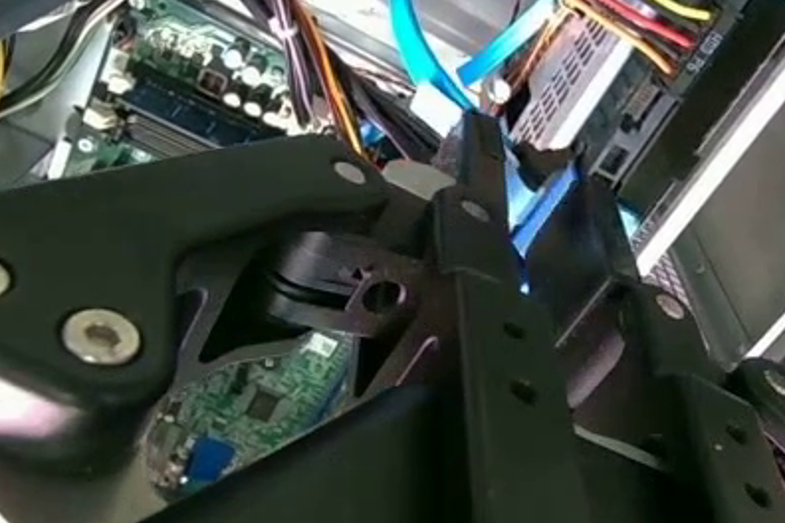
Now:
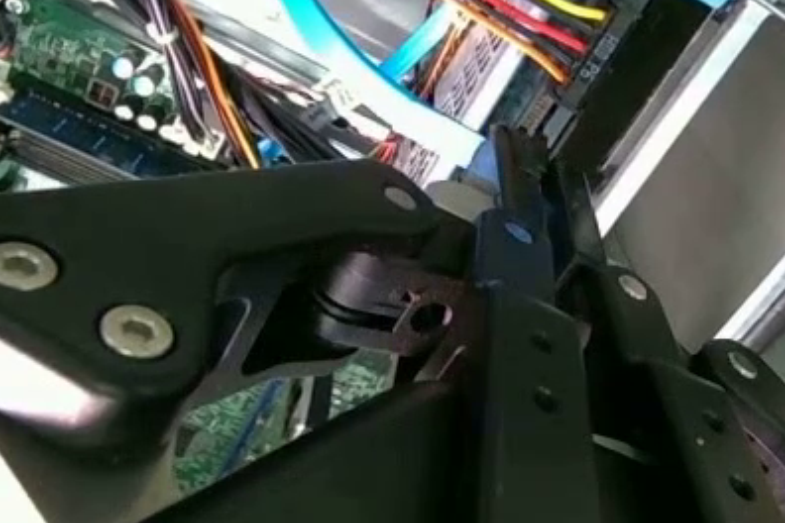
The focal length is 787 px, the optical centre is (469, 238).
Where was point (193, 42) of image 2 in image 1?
[310, 37]
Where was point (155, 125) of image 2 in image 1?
[260, 112]
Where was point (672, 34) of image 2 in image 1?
[766, 32]
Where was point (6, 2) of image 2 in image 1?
out of view
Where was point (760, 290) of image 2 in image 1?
out of view
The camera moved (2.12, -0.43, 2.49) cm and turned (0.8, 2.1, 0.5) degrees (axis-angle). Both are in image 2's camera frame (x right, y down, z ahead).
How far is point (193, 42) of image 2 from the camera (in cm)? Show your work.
In image 1: (310, 37)
Lens distortion: small
Without the rotation = (310, 37) rotated by (-0.8, -2.1, -0.5) degrees = (279, 49)
Disparity in x = 279 - 193 = 86 px
Pixels from centre = 279 - 469 = -190 px
Depth = (focal length * move right - pixels from centre * move ahead) / disparity = (787 * 2.12 - (-190) * 2.49) / 86 = (1668.44 - (-473.1)) / 86 = 2141.54 / 86 = 24.9 cm
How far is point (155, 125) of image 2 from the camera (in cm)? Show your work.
In image 1: (260, 112)
Lens distortion: small
Without the rotation = (260, 112) rotated by (-0.8, -2.1, -0.5) degrees = (228, 124)
Disparity in x = 228 - 155 = 73 px
Pixels from centre = 228 - 469 = -241 px
Depth = (focal length * move right - pixels from centre * move ahead) / disparity = (787 * 2.12 - (-241) * 2.49) / 73 = (1668.44 - (-600.09)) / 73 = 2268.53 / 73 = 31.1 cm
